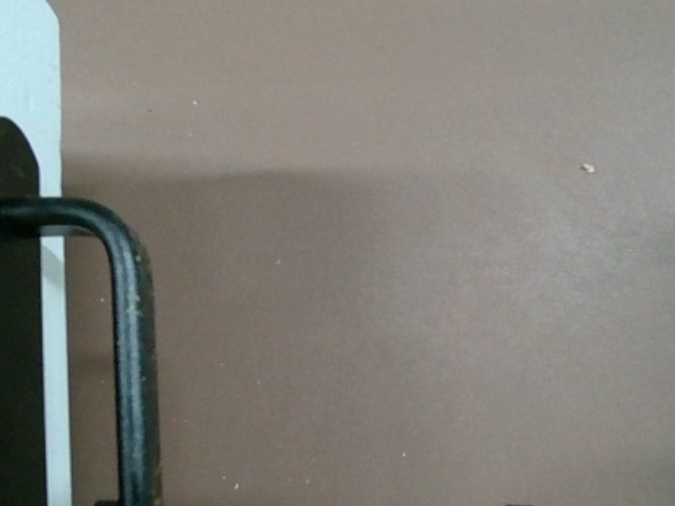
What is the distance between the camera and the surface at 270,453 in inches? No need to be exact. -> Roughly 11 inches
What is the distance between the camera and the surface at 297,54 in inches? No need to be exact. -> Roughly 13 inches
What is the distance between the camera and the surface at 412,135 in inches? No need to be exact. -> Roughly 12 inches
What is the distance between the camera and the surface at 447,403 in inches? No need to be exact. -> Roughly 11 inches
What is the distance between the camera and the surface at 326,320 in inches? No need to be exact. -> Roughly 12 inches
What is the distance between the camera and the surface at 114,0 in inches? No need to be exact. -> Roughly 13 inches
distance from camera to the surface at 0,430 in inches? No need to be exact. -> Roughly 6 inches
